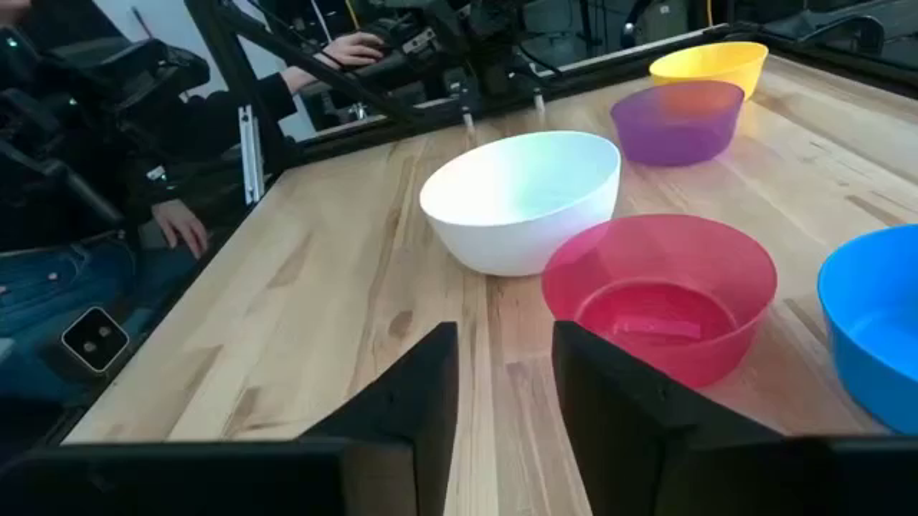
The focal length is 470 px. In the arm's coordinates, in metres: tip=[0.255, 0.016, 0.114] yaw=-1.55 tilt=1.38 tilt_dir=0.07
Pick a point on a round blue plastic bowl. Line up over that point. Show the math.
Round blue plastic bowl: at (868, 274)
Where the gripper would land: below the image
Error right in the image ≈ 0.171 m
Error up in the image ≈ 0.111 m
Image right, in the arm's axes = (cos(yaw), sin(yaw)) = (cos(-1.55), sin(-1.55)) = (0.021, -1.000)
Image up, in the arm's axes = (-sin(yaw), cos(yaw)) = (1.000, 0.021)
Move = error right · image right + error up · image up = 0.171 · (0.021, -1.000) + 0.111 · (1.000, 0.021) = (0.115, -0.169) m
Goal = tip + move = (0.255, 0.016) + (0.115, -0.169) = (0.370, -0.153) m
Length of the move = √(0.115² + (-0.169)²) = 0.204 m
Already lined up (within 0.02 m)? 0.204 ≥ 0.02, so no
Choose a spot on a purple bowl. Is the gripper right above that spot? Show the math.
Purple bowl: at (674, 119)
Where the gripper would land: below the image
Error right in the image ≈ 0.163 m
Error up in the image ≈ 0.350 m
Image right, in the arm's axes = (cos(yaw), sin(yaw)) = (cos(-1.55), sin(-1.55)) = (0.021, -1.000)
Image up, in the arm's axes = (-sin(yaw), cos(yaw)) = (1.000, 0.021)
Move = error right · image right + error up · image up = 0.163 · (0.021, -1.000) + 0.350 · (1.000, 0.021) = (0.353, -0.156) m
Goal = tip + move = (0.255, 0.016) + (0.353, -0.156) = (0.608, -0.140) m
Length of the move = √(0.353² + (-0.156)²) = 0.386 m
Lined up (within 0.02 m)? 0.386 ≥ 0.02, so no
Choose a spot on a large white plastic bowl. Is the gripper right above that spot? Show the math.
Large white plastic bowl: at (527, 191)
Where the gripper would land: below the image
Error right in the image ≈ 0.017 m
Error up in the image ≈ 0.315 m
Image right, in the arm's axes = (cos(yaw), sin(yaw)) = (cos(-1.55), sin(-1.55)) = (0.021, -1.000)
Image up, in the arm's axes = (-sin(yaw), cos(yaw)) = (1.000, 0.021)
Move = error right · image right + error up · image up = 0.017 · (0.021, -1.000) + 0.315 · (1.000, 0.021) = (0.315, -0.010) m
Goal = tip + move = (0.255, 0.016) + (0.315, -0.010) = (0.570, 0.006) m
Length of the move = √(0.315² + (-0.010)²) = 0.315 m
Lined up (within 0.02 m)? 0.315 ≥ 0.02, so no
